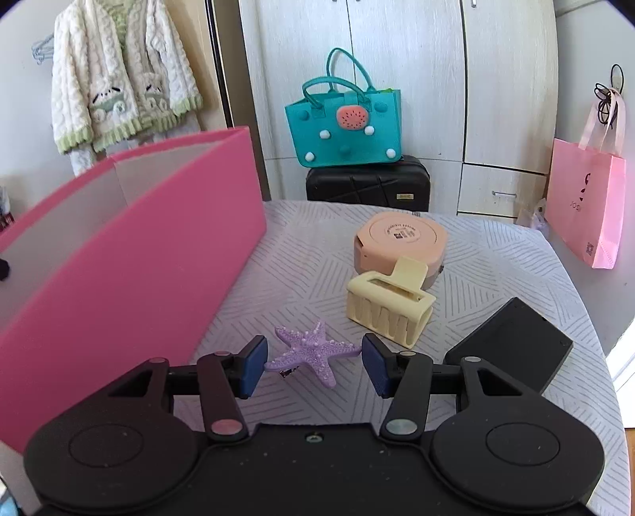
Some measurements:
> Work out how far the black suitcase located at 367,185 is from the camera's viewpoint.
0.776 m
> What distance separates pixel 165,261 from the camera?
0.158 m
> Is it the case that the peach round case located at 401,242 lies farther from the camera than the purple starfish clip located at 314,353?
yes
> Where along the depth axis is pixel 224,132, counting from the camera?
0.247 m
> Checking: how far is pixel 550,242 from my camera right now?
0.748 m
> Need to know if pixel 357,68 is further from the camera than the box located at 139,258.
yes
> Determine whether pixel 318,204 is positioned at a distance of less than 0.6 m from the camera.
yes
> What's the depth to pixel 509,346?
0.148 m
